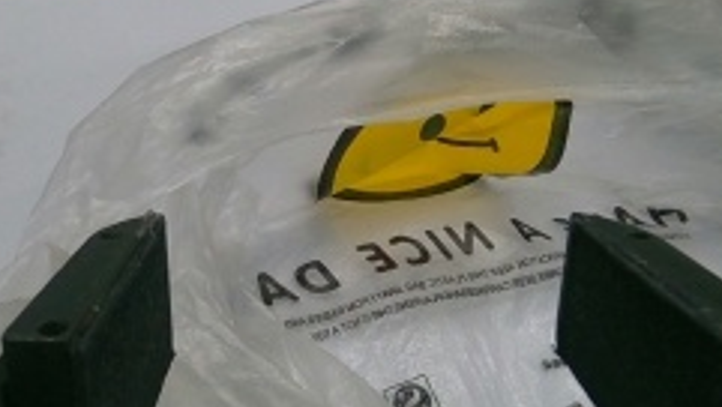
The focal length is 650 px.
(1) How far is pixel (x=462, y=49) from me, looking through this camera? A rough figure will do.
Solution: 21 cm.
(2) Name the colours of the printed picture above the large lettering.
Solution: Yellow and black
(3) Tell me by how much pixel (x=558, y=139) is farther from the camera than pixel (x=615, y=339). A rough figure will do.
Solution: 16 cm.
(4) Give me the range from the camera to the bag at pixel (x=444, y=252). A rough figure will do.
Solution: 25 cm.
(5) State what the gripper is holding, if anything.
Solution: The gripper's jaws are open and do not appear to be holding anything.
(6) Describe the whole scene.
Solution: A crumpled, translucent plastic bag fills most of the view, with a partly folded yellow smiley face and mirrored black lettering showing on it. Two dark gripper jaws stand apart at the left and right edges. A plain pale surface is visible behind the bag at the upper left.
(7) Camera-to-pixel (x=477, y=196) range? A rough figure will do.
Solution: 27 cm.
